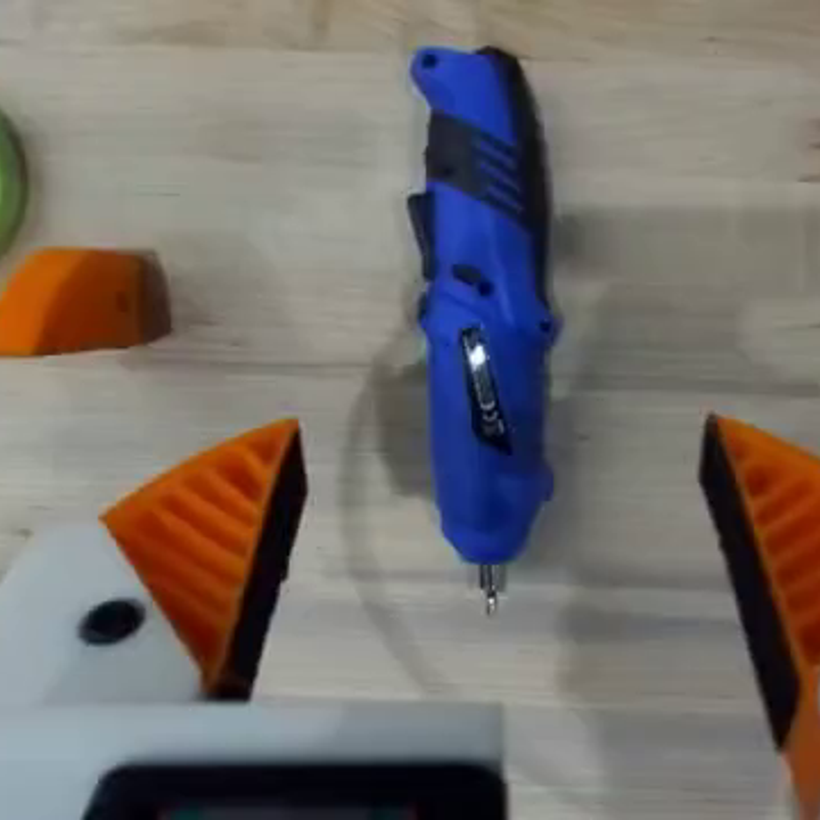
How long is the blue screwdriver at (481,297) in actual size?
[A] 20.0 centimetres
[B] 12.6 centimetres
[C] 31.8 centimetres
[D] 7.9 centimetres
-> A
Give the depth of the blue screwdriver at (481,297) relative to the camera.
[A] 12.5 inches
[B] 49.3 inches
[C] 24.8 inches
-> A
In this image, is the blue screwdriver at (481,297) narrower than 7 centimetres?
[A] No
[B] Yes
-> B
